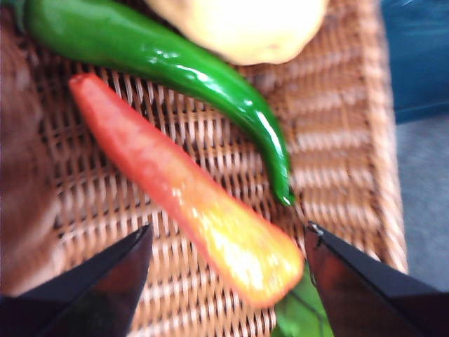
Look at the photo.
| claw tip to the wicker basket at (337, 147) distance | 8 centimetres |
